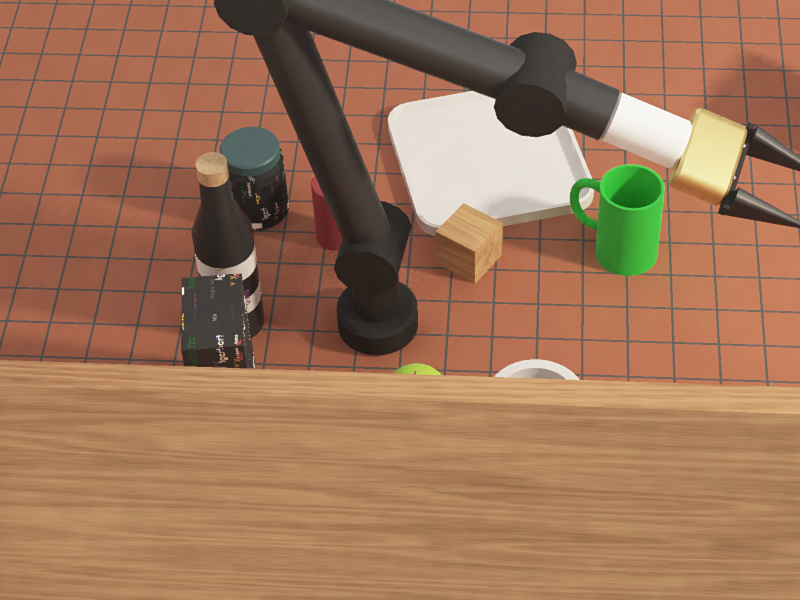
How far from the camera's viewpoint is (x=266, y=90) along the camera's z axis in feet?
7.02

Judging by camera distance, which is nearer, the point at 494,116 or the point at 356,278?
the point at 356,278

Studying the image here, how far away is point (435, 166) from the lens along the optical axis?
2.05m

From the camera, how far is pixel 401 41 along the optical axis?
1.58m

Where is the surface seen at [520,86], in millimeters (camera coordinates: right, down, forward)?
(104, -184, 1584)

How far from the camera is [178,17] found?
7.319 ft

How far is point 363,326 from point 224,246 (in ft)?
0.56

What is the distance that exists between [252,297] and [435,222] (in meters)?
0.24

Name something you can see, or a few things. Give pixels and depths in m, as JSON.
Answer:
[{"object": "tray", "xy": [482, 163], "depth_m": 2.046}, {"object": "cube", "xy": [469, 243], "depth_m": 1.904}]

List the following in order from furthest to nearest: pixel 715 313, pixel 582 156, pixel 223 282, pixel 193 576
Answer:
1. pixel 582 156
2. pixel 715 313
3. pixel 223 282
4. pixel 193 576

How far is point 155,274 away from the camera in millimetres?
1958

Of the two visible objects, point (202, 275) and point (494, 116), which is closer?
point (202, 275)

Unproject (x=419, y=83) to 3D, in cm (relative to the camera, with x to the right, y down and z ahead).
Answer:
(2.3, -25.2, 214.0)

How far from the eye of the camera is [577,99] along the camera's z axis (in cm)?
160.2

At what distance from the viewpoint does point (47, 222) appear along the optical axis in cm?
201.4

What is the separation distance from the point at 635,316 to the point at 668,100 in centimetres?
32.9

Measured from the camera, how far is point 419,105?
2100mm

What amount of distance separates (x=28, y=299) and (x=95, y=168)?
20.0 centimetres
